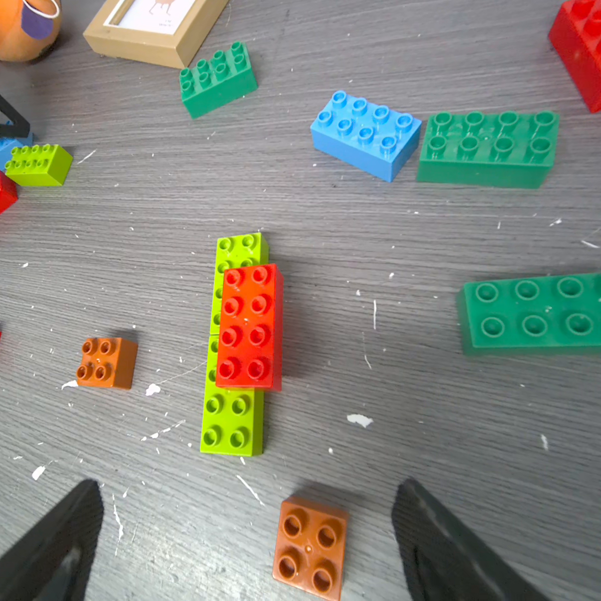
Along where the gripper points, the separation between its tips and the orange-brown brick at 310,547 is 3.1 cm.
Taken left-right from the claw, the orange-brown brick at 310,547 is located 2.6 cm to the right.
To line the gripper up with the orange-brown brick at 310,547 in its own frame, it must move 7.8 cm down.
